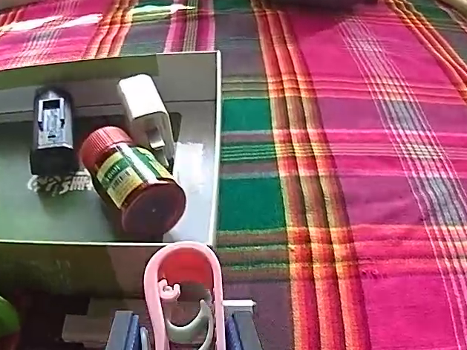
Query: how wide would u say the red-lidded jar is
Result: 2.7 centimetres
Query: Between the red-lidded jar and the pink clip seen at <178, 264>, which is at greater depth?
Result: the red-lidded jar
